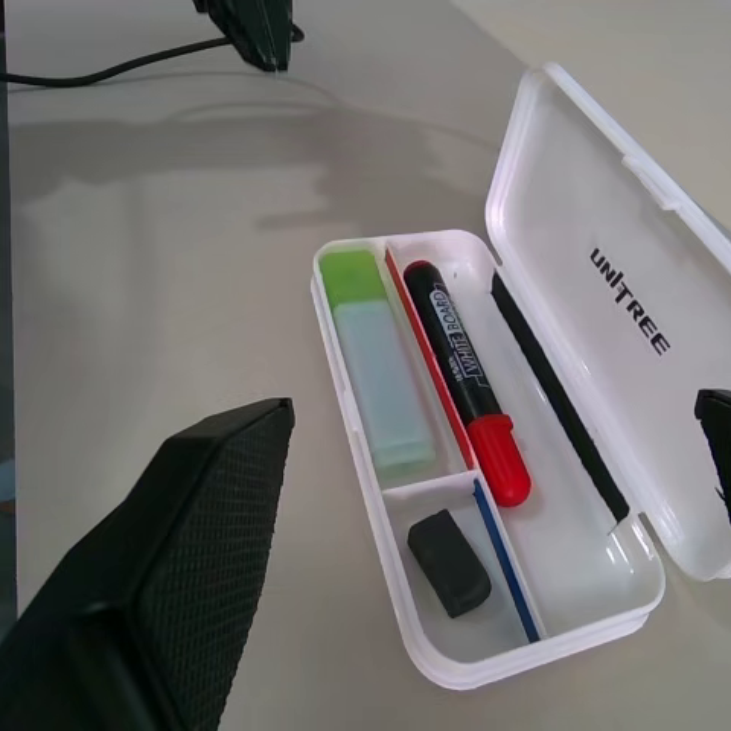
How far off is the green-capped marker seen at [375, 358] from the red marker seen at [465, 378]? A rough figure will do.
4 centimeters
Quick check: width of the small black block? A rough figure will do.
2 centimeters
Quick question, how long is the small black block? A rough figure will do.
3 centimeters
Distance of the green-capped marker seen at [375, 358] from the lens? A rough figure will do.
27 centimeters
